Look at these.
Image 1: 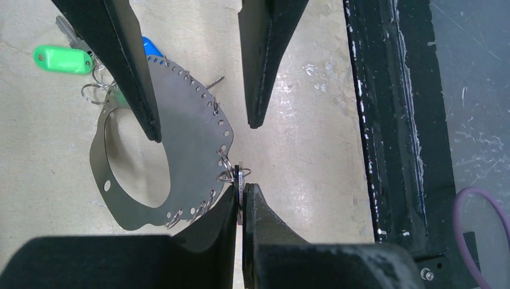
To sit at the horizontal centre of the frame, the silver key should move right.
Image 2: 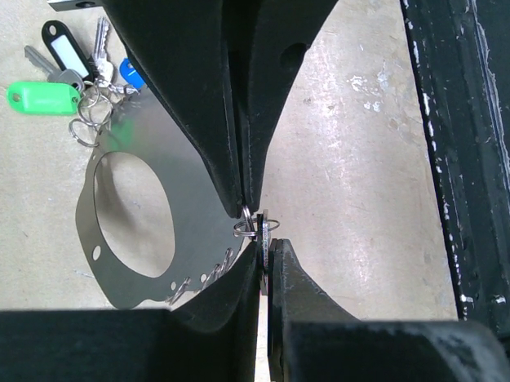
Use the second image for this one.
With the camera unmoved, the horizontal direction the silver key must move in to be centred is right.
